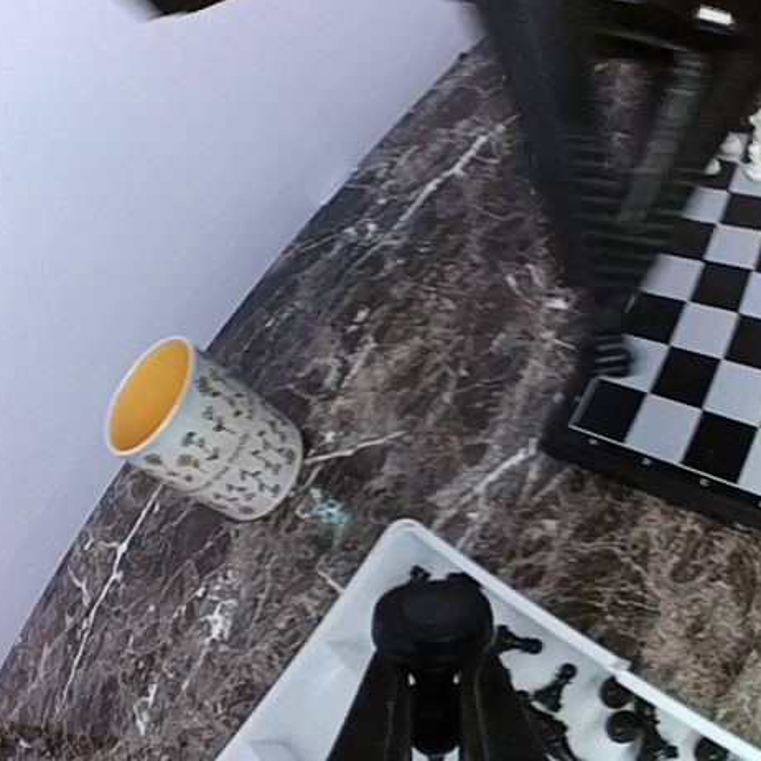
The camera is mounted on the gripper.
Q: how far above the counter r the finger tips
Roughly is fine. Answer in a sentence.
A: The tips are 19 cm up.
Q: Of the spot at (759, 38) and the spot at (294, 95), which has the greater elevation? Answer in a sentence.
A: The spot at (759, 38) is higher.
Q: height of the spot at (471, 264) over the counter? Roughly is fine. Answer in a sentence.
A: It's 0 cm up.
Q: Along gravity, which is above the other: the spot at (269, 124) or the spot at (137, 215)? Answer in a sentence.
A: The spot at (137, 215) is higher.
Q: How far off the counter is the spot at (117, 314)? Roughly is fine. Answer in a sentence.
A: It's 9 cm up.
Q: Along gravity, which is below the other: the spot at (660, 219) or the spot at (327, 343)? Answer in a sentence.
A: The spot at (327, 343) is lower.
